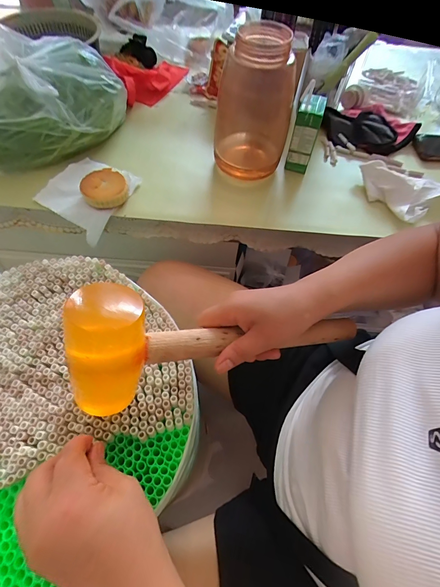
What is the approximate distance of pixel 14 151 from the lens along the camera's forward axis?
502 mm

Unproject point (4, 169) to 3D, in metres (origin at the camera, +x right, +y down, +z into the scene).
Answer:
(-0.380, -0.218, 0.524)

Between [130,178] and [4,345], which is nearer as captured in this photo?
[4,345]

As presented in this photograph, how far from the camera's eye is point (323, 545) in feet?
0.907

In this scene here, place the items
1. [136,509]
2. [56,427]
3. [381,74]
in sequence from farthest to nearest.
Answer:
[381,74]
[56,427]
[136,509]

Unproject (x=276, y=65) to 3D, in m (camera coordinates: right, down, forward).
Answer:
(0.082, -0.333, 0.434)

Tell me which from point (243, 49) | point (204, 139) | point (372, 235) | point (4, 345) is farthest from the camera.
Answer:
point (204, 139)

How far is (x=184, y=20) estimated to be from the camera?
83.9 centimetres

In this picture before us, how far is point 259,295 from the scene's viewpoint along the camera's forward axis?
298mm

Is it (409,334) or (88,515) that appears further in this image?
(409,334)

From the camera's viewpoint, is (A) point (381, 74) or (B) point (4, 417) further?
(A) point (381, 74)

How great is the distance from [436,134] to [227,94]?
0.586 m

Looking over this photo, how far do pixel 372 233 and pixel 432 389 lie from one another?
1.105 ft

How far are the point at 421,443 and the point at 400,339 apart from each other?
0.095 metres

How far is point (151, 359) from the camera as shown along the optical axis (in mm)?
266

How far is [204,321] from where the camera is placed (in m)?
0.298

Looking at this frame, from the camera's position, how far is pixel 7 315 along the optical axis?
13.75 inches

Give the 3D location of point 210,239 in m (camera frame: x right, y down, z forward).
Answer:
(-0.016, -0.096, 0.531)

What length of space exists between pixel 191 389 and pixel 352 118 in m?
0.688

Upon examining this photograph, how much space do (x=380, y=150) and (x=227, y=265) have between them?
0.401 meters

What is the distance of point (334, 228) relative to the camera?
500 millimetres

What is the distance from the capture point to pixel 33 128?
480 mm

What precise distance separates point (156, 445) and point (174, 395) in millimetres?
52
